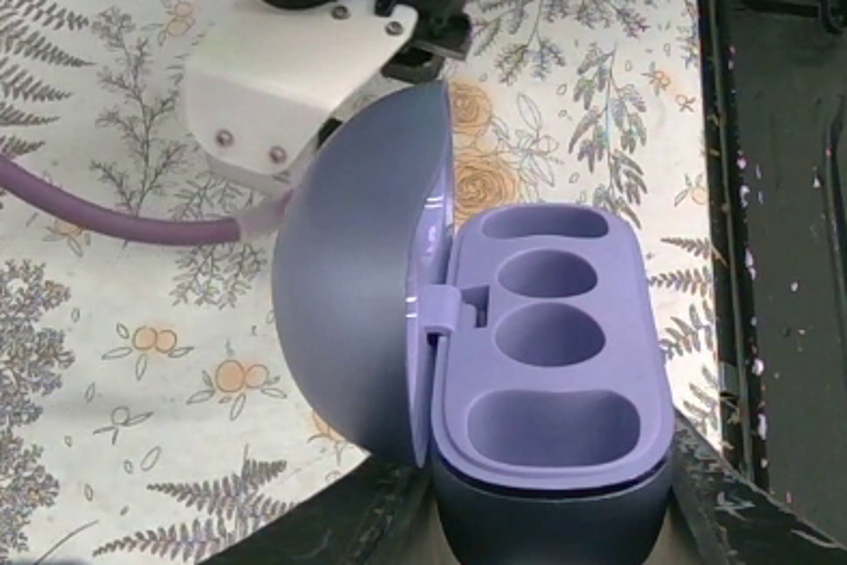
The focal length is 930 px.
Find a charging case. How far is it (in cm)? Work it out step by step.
Location: (468, 339)
Edge pixels: (316, 155), (662, 517)
Apparent size = sqrt((662 - 316)**2 + (517 - 155)**2) = 501 px
Actual size ~ 5.7 cm
Depth = focal length * actual size / apparent size = 930 * 5.7 / 501 = 10.6 cm
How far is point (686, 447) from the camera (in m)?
0.118
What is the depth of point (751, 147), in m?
0.438
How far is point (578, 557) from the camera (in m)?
0.102
